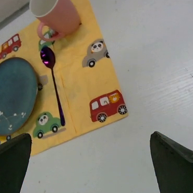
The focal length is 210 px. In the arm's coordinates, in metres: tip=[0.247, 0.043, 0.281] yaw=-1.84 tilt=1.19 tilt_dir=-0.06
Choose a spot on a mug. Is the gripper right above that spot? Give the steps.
Mug: at (55, 10)
Going straight down, the gripper lands at: (161, 154)
Gap right in the picture ≈ -0.166 m
Gap up in the picture ≈ 0.292 m
Picture right, in the arm's axes = (cos(yaw), sin(yaw)) = (cos(-1.84), sin(-1.84)) = (-0.266, -0.964)
Picture up, in the arm's axes = (-sin(yaw), cos(yaw)) = (0.964, -0.266)
Move = gap right × picture right + gap up × picture up = -0.166 × (-0.266, -0.964) + 0.292 × (0.964, -0.266) = (0.326, 0.082) m
Target = tip + move = (0.247, 0.043) + (0.326, 0.082) = (0.573, 0.125) m
Length of the move = √(0.326² + 0.082²) = 0.336 m
Lined up (within 0.02 m)? 0.336 ≥ 0.02, so no
